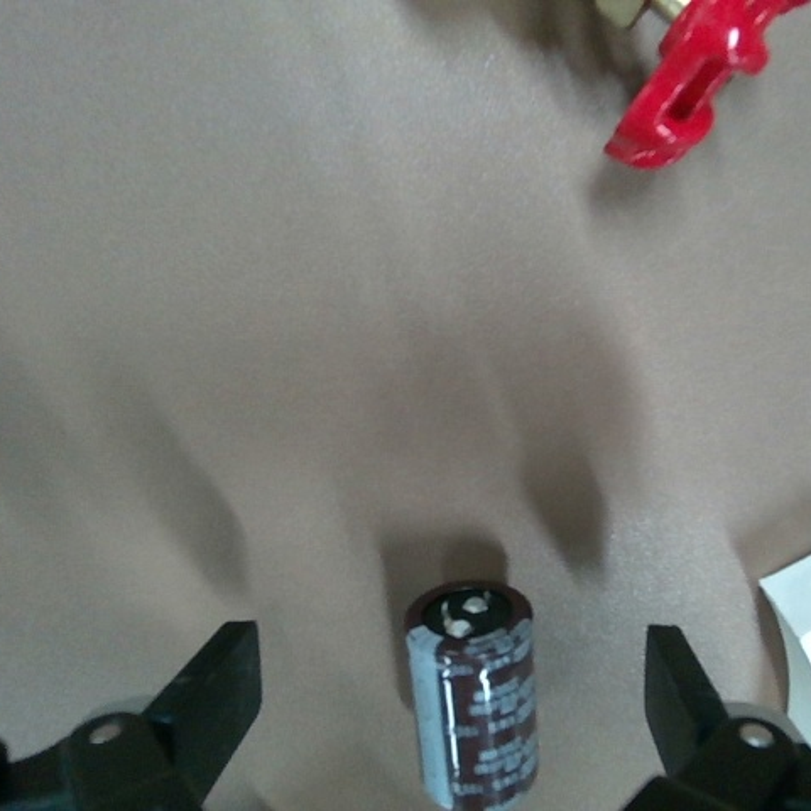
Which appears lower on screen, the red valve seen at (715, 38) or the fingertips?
In the image, the fingertips appear lower than the red valve seen at (715, 38).
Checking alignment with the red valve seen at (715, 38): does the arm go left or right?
The red valve seen at (715, 38) is positioned to the gripper's right.
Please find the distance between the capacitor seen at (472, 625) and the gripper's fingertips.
The Euclidean distance from the gripper fingertips to the capacitor seen at (472, 625) is 23 millimetres.
